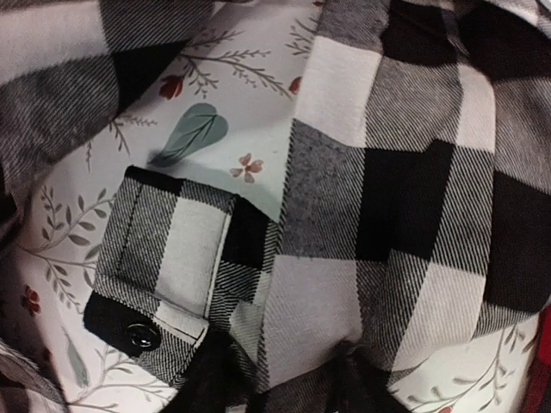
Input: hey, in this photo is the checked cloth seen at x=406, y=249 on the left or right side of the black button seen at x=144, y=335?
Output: right
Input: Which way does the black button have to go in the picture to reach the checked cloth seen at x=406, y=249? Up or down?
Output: up
